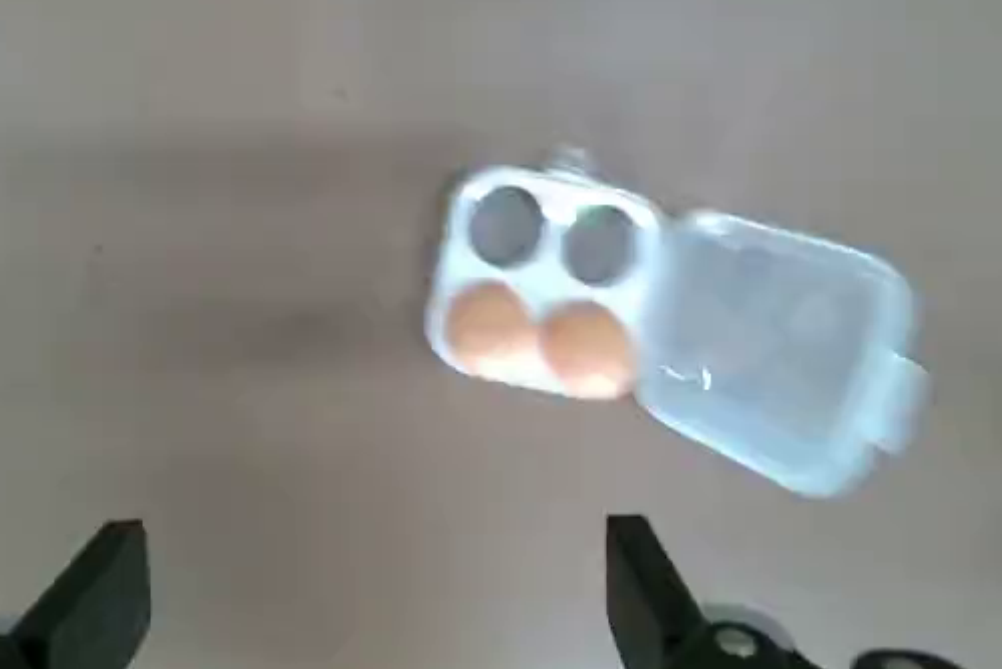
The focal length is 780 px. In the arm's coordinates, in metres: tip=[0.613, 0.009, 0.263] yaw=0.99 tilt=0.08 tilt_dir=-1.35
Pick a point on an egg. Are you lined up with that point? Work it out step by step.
Egg: at (587, 346)
Going straight down, the gripper lands at: (436, 280)
Gap right in the picture ≈ 0.070 m
Gap up in the picture ≈ -0.027 m
Picture right, in the arm's axes = (cos(yaw), sin(yaw)) = (cos(0.99), sin(0.99)) = (0.549, 0.836)
Picture up, in the arm's axes = (-sin(yaw), cos(yaw)) = (-0.836, 0.549)
Move = gap right · picture right + gap up · picture up = 0.070 · (0.549, 0.836) + (-0.027) · (-0.836, 0.549) = (0.061, 0.044) m
Goal = tip + move = (0.613, 0.009) + (0.061, 0.044) = (0.674, 0.053) m
Distance to move = √(0.061² + 0.044²) = 0.075 m
Lined up (within 0.02 m)? 0.075 ≥ 0.02, so no
